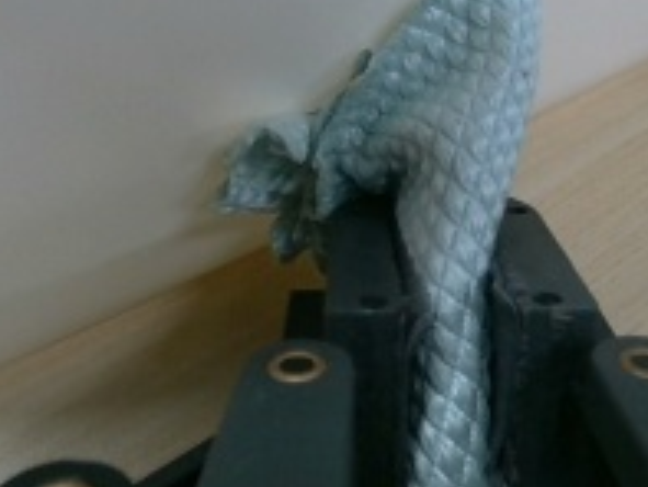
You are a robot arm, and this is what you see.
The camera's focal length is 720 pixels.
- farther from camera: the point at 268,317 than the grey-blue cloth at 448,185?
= Yes.
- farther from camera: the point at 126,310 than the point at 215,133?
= Yes.
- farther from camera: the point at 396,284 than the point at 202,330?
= No.
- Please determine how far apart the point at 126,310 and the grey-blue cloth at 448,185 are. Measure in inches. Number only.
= 2.8
